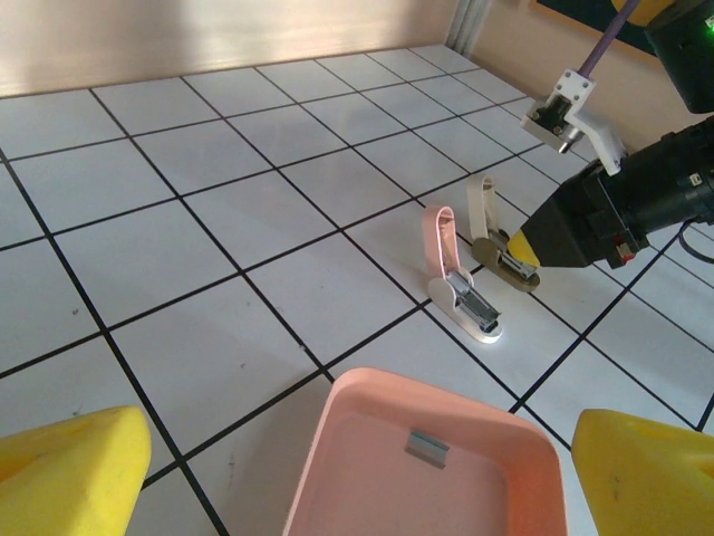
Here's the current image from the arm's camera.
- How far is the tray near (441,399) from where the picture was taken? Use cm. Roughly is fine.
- The tray near (441,399) sits about 25 centimeters away.
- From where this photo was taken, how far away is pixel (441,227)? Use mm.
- Roughly 331 millimeters.
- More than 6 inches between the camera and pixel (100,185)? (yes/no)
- Yes
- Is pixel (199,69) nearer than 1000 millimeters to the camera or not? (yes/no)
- Yes
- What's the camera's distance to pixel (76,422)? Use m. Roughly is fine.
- Depth: 0.08 meters.
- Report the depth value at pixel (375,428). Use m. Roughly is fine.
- Close to 0.27 meters.
